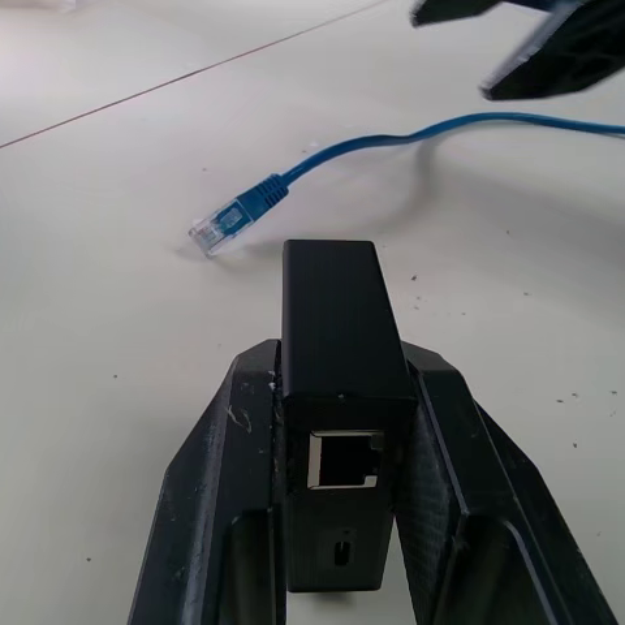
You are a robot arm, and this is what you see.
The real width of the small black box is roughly 18 mm.
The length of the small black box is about 63 mm.
